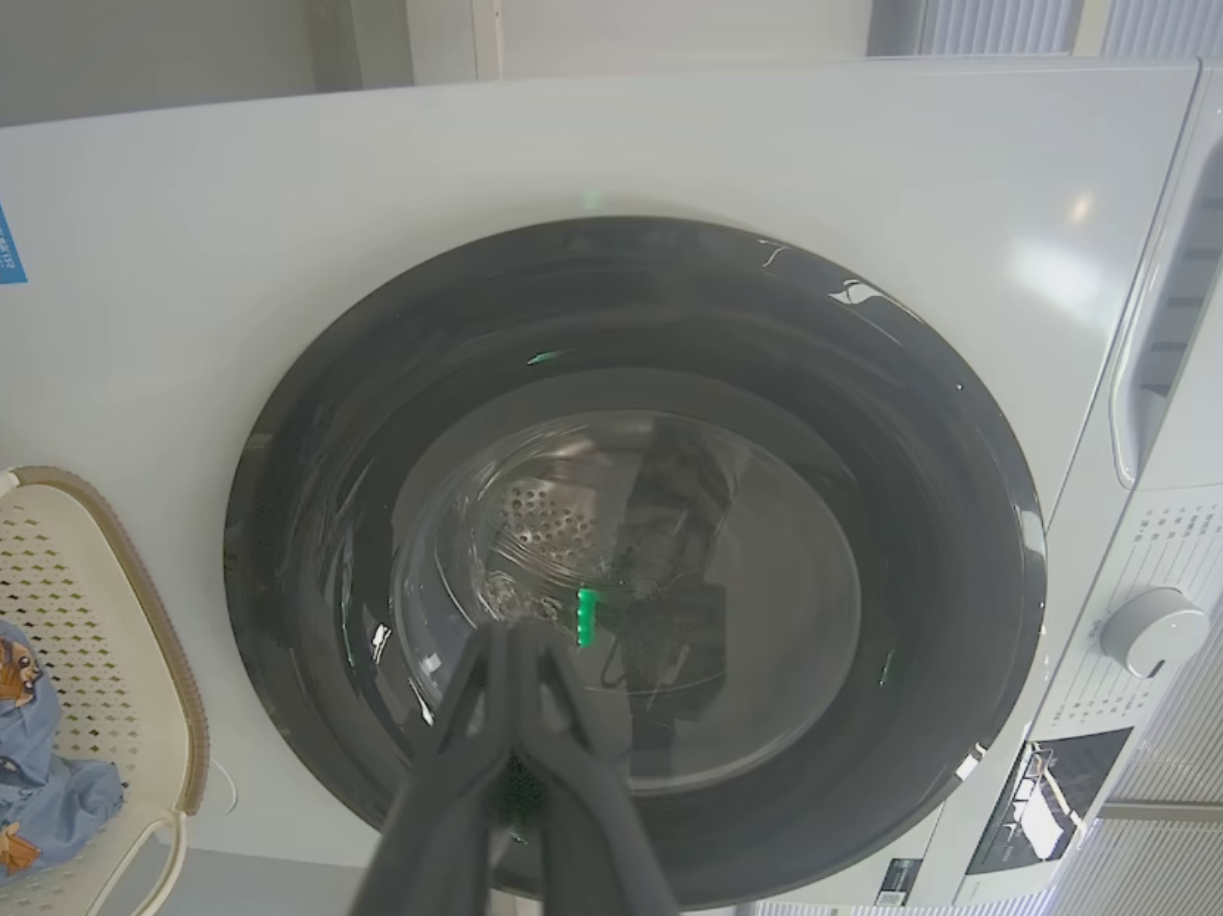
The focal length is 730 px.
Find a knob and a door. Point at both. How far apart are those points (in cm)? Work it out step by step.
Knob: pixel (1154, 629), depth ~ 39.4 cm
Door: pixel (324, 588), depth ~ 42.1 cm
Gap in the image plane ~ 46.8 cm
Depth gap = 42.1 - 39.4 = 2.7 cm
Total distance = sqrt(gap in the image plane**2 + depth gap**2) = sqrt(46.8**2 + 2.7**2) = 46.9 cm
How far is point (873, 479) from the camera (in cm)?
37.5
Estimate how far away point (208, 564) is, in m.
0.458
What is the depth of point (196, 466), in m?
0.418
